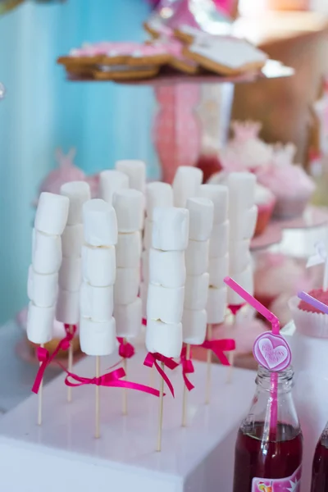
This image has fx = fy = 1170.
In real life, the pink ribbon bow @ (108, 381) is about 2.8 in long.
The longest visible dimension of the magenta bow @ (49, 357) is 2.4 in.
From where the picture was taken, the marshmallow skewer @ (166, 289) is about 32.6 in away.
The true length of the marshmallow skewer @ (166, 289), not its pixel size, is 6.8 in.
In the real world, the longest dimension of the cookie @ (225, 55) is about 4.0 in.
